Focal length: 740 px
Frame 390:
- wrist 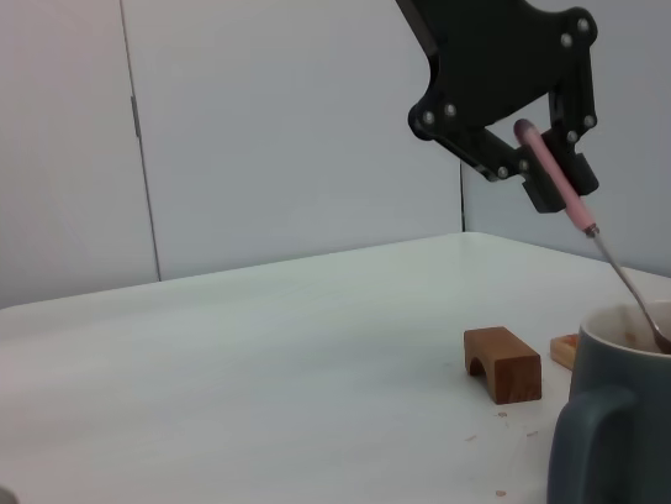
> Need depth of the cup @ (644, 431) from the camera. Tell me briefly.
About 29.3 centimetres from the camera.
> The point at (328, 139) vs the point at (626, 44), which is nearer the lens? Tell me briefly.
Going with the point at (626, 44).
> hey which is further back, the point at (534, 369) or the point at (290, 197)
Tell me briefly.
My answer is the point at (290, 197).
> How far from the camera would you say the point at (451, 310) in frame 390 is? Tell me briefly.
65.9 centimetres or so.
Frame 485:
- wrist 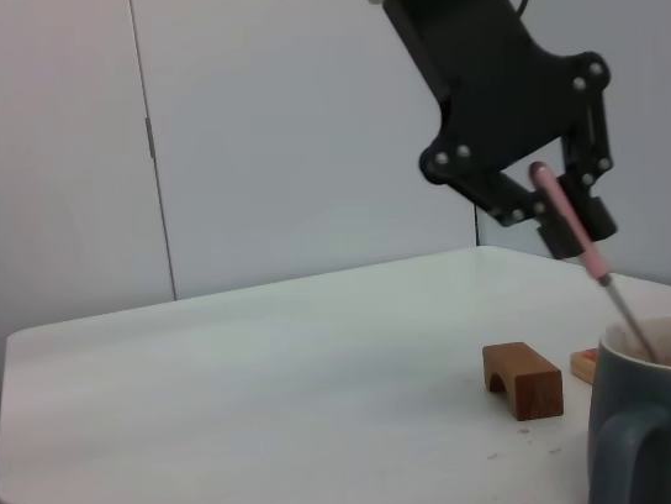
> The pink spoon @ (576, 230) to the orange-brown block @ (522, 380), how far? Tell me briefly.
12.7 centimetres
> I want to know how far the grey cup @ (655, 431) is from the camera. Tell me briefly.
Estimated at 29.3 centimetres.
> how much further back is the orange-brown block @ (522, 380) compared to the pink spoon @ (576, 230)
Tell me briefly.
The gap is 9.2 centimetres.
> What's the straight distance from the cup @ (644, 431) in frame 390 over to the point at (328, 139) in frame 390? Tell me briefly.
About 66.3 centimetres, straight-line.
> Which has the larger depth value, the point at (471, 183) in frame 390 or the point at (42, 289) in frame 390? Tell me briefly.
The point at (471, 183) in frame 390 is more distant.
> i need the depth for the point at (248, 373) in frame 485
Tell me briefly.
It's 58.6 centimetres away.
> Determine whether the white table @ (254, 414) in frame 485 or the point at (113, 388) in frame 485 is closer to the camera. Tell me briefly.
The white table @ (254, 414) in frame 485, by the look of it.
